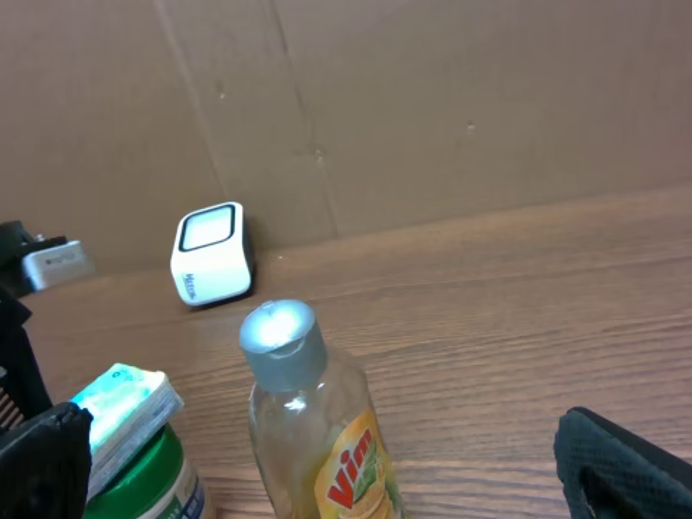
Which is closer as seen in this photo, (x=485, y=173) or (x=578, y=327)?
(x=578, y=327)

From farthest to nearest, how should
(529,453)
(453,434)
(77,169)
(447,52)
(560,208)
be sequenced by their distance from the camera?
1. (77,169)
2. (560,208)
3. (447,52)
4. (453,434)
5. (529,453)

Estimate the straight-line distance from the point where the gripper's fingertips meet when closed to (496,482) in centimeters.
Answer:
22.5

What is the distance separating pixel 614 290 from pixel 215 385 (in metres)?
0.361

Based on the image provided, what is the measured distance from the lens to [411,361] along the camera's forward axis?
0.390 metres

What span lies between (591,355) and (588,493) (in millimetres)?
295

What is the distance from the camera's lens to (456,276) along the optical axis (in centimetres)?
48.6

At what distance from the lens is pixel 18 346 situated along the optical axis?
0.255 meters

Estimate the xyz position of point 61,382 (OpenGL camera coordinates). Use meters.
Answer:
(-0.307, -0.133, -0.493)

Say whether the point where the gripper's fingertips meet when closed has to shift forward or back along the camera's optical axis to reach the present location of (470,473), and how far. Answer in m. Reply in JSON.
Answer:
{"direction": "forward", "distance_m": 0.191}

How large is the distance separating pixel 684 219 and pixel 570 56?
0.204 meters

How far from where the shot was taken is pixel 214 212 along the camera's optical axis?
0.604 metres

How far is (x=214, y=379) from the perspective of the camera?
1.417ft

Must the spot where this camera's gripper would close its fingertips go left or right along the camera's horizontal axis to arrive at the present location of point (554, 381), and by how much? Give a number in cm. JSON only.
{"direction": "right", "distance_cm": 15.0}

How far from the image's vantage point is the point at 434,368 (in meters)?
0.374

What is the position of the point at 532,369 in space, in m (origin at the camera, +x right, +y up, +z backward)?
(0.137, -0.081, -0.347)

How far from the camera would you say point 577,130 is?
0.534m

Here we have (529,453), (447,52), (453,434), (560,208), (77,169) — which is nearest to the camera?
(529,453)

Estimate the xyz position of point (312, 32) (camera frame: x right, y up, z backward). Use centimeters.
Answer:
(-3.9, 26.1, -53.4)

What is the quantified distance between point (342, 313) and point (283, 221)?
0.748 ft

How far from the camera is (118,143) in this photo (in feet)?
2.125

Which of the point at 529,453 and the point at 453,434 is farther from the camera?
the point at 453,434

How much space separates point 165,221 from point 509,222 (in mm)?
487

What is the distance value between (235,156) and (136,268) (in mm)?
277

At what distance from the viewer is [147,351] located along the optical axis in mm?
507

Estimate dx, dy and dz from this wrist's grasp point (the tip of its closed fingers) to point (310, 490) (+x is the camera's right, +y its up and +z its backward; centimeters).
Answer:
(-1.2, -6.1, -9.8)

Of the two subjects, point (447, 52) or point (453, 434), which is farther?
point (447, 52)
